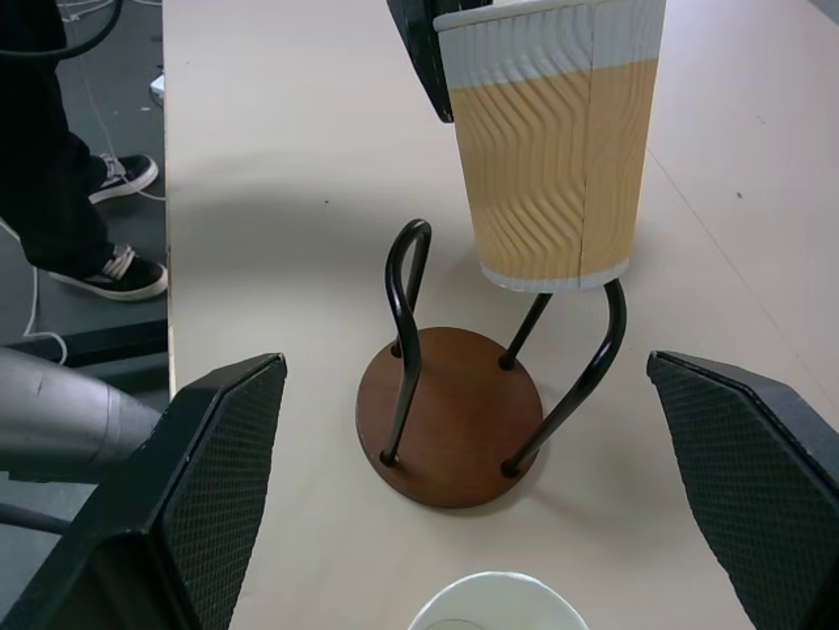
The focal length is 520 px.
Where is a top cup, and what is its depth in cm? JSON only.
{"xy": [552, 78], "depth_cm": 14.2}
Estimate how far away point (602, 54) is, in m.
0.14
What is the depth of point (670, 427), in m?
0.10
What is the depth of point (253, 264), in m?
0.34
